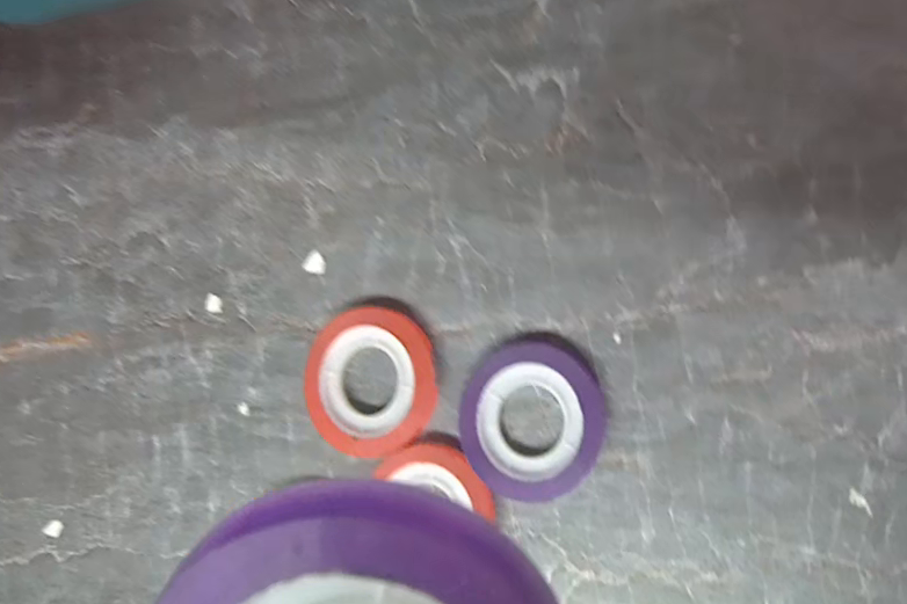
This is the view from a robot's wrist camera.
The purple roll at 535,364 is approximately 0.055 m in width.
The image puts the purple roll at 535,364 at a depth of 0.290 m.
